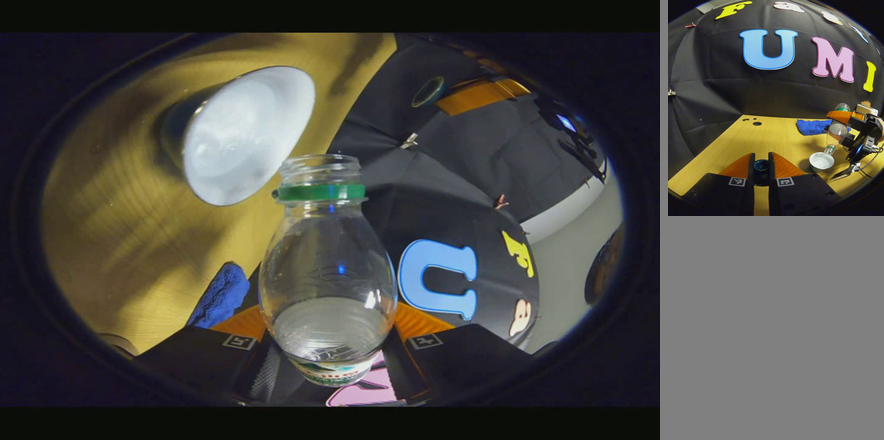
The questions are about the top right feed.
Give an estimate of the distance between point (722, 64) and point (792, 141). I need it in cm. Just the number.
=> 62.0
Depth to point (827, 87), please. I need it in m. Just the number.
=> 0.550
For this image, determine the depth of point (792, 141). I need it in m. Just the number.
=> 0.404
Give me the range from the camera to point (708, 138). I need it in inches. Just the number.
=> 21.4
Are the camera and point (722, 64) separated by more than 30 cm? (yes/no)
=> yes
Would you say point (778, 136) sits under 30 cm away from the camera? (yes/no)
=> no
